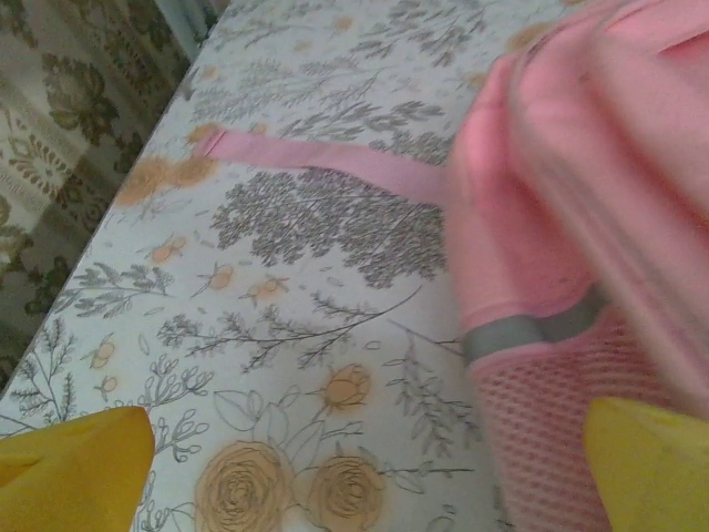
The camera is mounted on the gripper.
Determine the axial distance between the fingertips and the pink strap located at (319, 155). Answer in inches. 7.7 inches
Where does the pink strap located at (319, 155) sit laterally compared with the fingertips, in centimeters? 2.6 centimeters left
